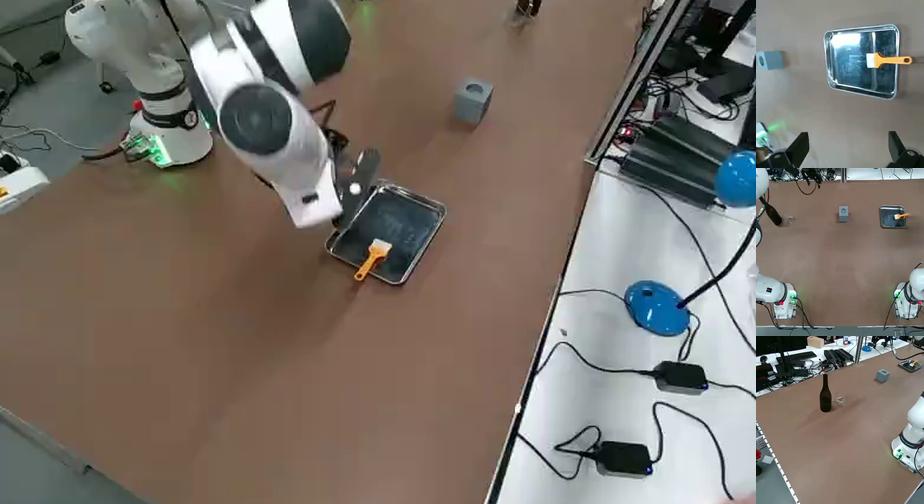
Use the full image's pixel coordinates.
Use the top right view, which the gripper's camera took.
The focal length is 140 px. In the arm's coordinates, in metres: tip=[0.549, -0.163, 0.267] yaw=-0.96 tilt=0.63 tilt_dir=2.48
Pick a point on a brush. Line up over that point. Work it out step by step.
Brush: at (887, 60)
Going straight down, the gripper lands at: (910, 81)
Gap right in the picture ≈ -0.061 m
Gap up in the picture ≈ 0.055 m
Picture right, in the arm's axes = (cos(yaw), sin(yaw)) = (cos(-0.96), sin(-0.96)) = (0.574, -0.819)
Picture up, in the arm's axes = (-sin(yaw), cos(yaw)) = (0.819, 0.574)
Move = gap right · picture right + gap up · picture up = -0.061 · (0.574, -0.819) + 0.055 · (0.819, 0.574) = (0.010, 0.082) m
Goal = tip + move = (0.549, -0.163) + (0.010, 0.082) = (0.559, -0.081) m
Length of the move = √(0.010² + 0.082²) = 0.083 m
Lined up before moving (within 0.02 m)? 0.083 ≥ 0.02, so no
